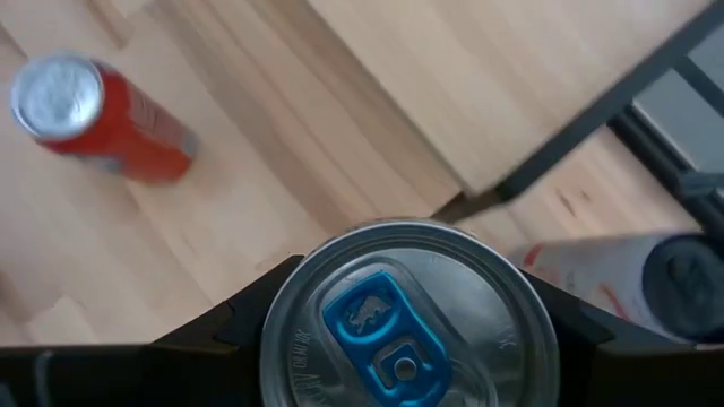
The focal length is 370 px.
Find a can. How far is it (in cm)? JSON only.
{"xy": [408, 321], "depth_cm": 6.8}
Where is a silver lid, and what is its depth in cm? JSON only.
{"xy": [57, 92], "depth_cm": 21.3}
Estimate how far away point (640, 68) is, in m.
0.162
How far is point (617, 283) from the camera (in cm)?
18.8
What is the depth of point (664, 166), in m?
0.332
